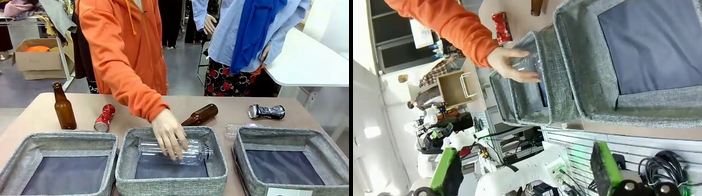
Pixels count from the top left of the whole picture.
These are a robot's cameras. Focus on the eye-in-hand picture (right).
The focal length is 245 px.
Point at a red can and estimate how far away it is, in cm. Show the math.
Pixel: (502, 26)
Edge pixels: (498, 13), (505, 42)
Apparent span = sqrt((505 - 498)**2 + (42 - 13)**2) = 30 px
True span ~ 11.5 cm
Distance from the camera = focal length * true span / apparent span = 245 * 11.5 / 30 = 93.9 cm
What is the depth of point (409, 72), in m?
5.255
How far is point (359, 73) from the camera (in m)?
3.972
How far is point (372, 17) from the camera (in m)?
5.267
